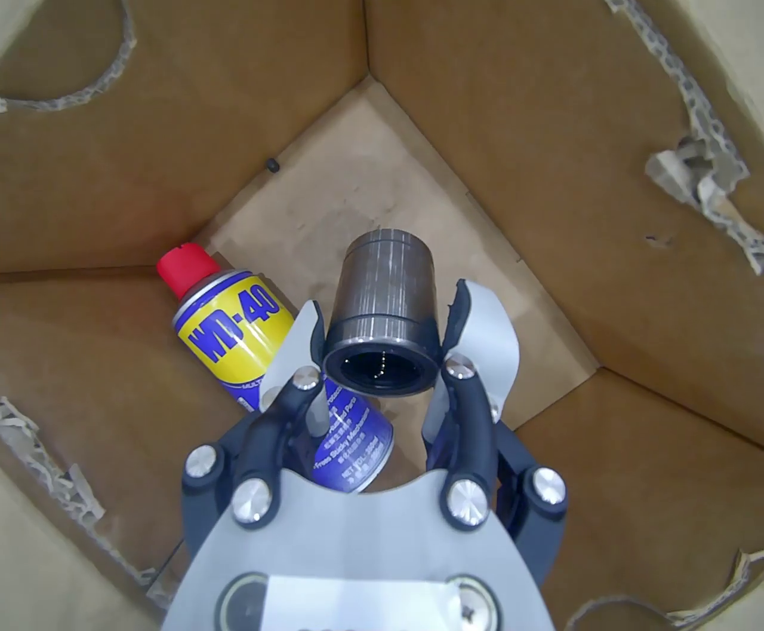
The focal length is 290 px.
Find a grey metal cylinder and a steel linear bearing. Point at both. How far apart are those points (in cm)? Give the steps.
Grey metal cylinder: pixel (386, 311), depth ≈ 10.4 cm
Steel linear bearing: pixel (386, 269), depth ≈ 11.6 cm
Difference across the image ≈ 1.6 cm
Depth difference = 11.6 − 10.4 = 1.2 cm
Total distance = √(difference across the image² + depth difference²) = √(1.6² + 1.2²) = 2.0 cm
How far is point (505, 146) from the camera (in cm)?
13.8
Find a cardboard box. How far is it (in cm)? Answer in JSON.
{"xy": [506, 149], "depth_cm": 13.9}
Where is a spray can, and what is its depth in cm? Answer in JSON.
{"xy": [228, 316], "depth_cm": 16.7}
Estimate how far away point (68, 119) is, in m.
0.091
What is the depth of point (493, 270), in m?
0.215
